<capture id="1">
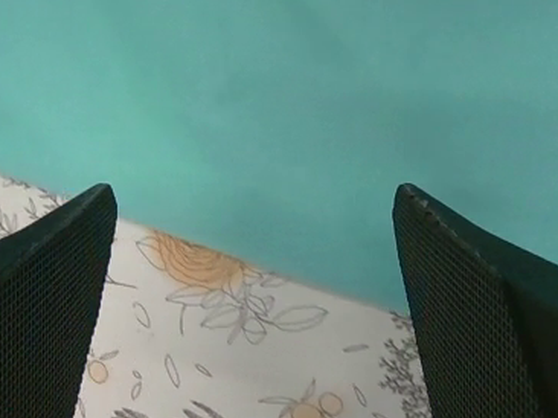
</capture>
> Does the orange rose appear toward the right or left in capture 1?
left
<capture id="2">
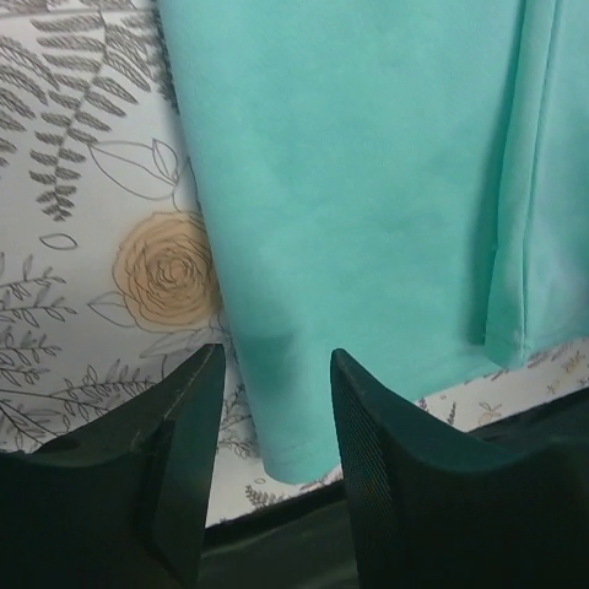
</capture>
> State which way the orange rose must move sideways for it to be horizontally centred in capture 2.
right
